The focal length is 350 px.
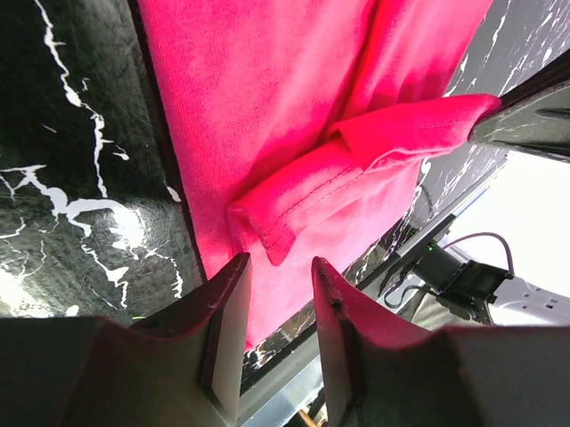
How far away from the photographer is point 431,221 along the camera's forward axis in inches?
21.21

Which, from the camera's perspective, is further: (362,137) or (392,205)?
(392,205)

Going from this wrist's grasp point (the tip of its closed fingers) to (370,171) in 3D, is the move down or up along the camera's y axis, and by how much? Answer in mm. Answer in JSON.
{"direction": "up", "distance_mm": 41}

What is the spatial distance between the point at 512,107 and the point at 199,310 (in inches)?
7.97

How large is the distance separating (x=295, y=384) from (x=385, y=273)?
24.5cm

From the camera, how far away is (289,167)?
146 millimetres

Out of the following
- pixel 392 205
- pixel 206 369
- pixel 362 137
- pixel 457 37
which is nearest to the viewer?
pixel 206 369

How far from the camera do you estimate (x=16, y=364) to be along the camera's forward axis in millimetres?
31

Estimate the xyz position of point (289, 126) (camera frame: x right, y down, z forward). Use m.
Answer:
(0.001, -0.036, 0.140)

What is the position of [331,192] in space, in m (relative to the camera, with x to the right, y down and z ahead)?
(0.021, -0.011, 0.158)

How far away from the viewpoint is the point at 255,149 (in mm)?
131

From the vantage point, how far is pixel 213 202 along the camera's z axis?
0.135m

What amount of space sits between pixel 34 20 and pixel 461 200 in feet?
2.153

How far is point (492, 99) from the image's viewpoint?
0.201 m

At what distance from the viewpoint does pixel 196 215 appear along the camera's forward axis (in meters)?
0.135

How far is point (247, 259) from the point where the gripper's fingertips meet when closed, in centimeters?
1.9

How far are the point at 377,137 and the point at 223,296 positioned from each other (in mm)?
102

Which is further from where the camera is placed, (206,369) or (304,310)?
(304,310)

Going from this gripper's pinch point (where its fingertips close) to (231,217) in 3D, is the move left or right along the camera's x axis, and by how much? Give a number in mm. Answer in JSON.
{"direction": "left", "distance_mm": 21}

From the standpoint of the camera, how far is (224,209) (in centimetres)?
14.1

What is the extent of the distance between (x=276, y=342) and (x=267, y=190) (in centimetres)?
25.9

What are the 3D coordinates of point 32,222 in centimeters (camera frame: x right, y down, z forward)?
(-7.3, 0.2, 9.9)

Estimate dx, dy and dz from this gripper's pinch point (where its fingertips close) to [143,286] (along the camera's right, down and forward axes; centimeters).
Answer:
(-6.1, 1.1, 0.2)

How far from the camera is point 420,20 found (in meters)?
0.149

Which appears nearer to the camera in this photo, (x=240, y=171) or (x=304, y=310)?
(x=240, y=171)

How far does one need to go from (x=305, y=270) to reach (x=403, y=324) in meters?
0.126

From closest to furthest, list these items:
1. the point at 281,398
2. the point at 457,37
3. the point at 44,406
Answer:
1. the point at 44,406
2. the point at 457,37
3. the point at 281,398
